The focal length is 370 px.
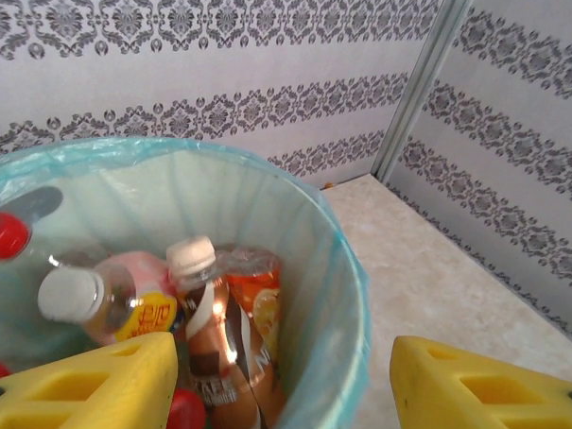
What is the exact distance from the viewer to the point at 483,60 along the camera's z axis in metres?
0.674

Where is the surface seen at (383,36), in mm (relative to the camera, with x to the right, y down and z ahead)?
(167, -306, 639)

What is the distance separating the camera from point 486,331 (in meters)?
0.606

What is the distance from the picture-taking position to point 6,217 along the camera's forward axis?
0.241 m

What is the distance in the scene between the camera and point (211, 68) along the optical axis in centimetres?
48.1

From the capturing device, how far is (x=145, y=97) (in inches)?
17.71

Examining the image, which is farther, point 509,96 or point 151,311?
point 509,96

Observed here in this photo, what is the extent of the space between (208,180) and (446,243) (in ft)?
1.924

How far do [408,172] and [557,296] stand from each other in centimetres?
37.9

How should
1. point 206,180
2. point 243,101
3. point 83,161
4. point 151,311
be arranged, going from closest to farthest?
point 151,311
point 83,161
point 206,180
point 243,101

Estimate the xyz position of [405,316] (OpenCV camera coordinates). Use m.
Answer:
(0.191, 0.163, 0.597)

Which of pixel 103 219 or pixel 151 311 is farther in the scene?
pixel 103 219

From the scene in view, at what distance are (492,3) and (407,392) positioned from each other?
75.7cm

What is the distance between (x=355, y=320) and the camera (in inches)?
8.37

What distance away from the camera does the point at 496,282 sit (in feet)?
2.285

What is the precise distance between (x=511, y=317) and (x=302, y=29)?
0.584 metres

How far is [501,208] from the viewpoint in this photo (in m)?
0.728
